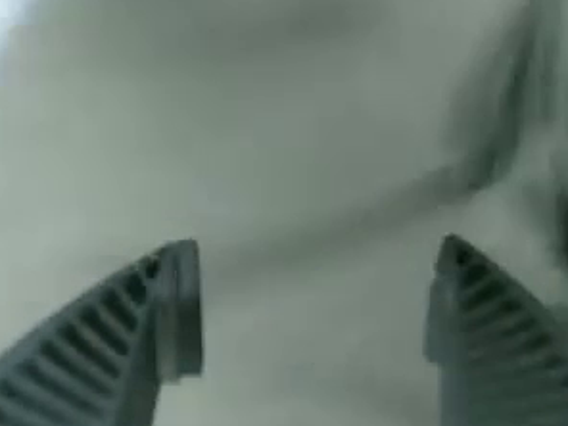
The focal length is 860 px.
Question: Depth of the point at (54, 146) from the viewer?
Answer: 18.8 centimetres from the camera.

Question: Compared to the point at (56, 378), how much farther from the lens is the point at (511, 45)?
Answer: Roughly 7.7 centimetres.

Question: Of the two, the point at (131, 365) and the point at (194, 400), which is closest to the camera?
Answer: The point at (131, 365) is closest.

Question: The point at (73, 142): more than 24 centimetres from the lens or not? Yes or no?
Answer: no

